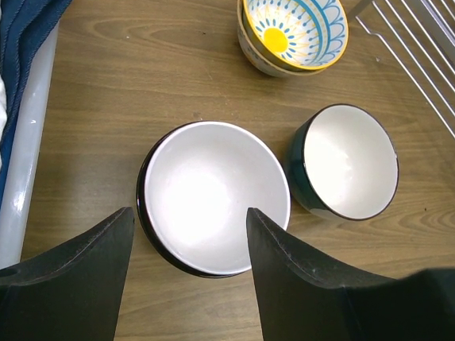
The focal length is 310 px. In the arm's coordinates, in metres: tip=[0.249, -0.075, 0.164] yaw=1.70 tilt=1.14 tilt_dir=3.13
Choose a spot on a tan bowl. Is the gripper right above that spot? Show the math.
Tan bowl: pixel (258, 60)
Going straight down, the gripper lands at: (158, 229)
Gap right in the picture ~ 0.096 m
Gap up in the picture ~ 0.171 m
Picture right, in the arm's axes = (cos(yaw), sin(yaw)) = (cos(1.70), sin(1.70)) = (-0.129, 0.992)
Picture up, in the arm's axes = (-sin(yaw), cos(yaw)) = (-0.992, -0.129)
Move = gap right * picture right + gap up * picture up = 0.096 * (-0.129, 0.992) + 0.171 * (-0.992, -0.129) = (-0.182, 0.073) m
New position = tip + move = (0.249, -0.075) + (-0.182, 0.073) = (0.067, -0.002) m
Distance to move = sqrt((-0.182)**2 + 0.073**2) = 0.196 m
Lined up (within 0.02 m)? 0.196 >= 0.02, so no
